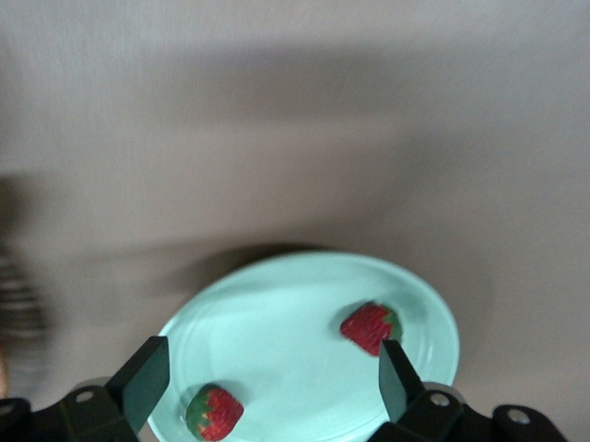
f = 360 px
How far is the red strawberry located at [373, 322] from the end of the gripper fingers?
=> 7.7cm
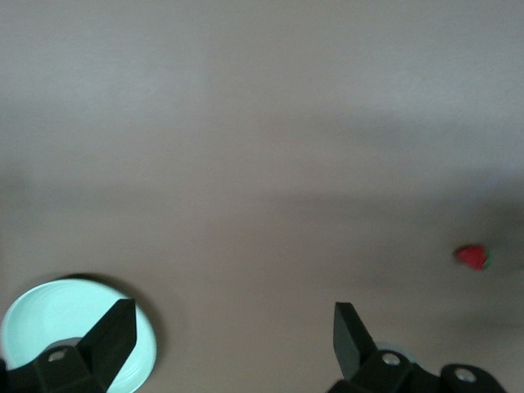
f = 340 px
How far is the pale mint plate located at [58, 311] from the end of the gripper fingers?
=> 40.0cm
